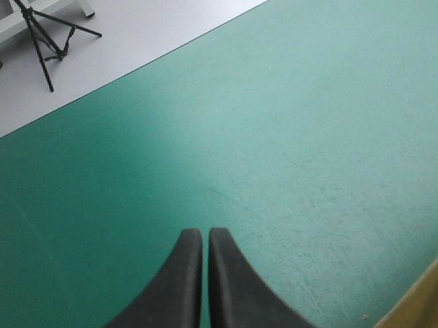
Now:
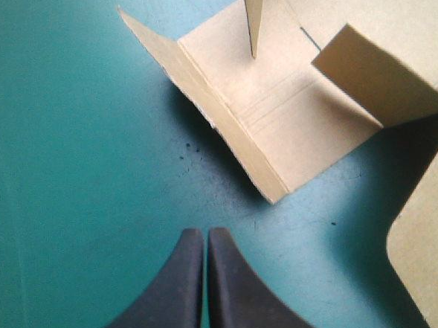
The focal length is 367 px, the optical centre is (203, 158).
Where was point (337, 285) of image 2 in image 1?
out of view
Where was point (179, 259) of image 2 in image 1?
on the gripper
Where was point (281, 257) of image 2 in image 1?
out of view
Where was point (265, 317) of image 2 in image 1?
on the gripper
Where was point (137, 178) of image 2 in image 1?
out of view
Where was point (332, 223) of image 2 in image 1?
out of view
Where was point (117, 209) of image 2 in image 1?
out of view
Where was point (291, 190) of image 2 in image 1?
out of view
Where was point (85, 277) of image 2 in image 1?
out of view
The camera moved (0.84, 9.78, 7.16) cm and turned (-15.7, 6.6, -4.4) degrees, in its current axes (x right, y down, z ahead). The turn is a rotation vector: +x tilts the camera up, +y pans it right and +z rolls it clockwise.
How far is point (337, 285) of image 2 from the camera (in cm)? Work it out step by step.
Same point in image 1: out of view, so can't triangulate
Estimated depth ≈ 30.0 cm
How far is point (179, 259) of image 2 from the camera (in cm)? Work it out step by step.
Same point in image 1: it moves with the camera, so can't triangulate
Estimated depth ≈ 9.3 cm
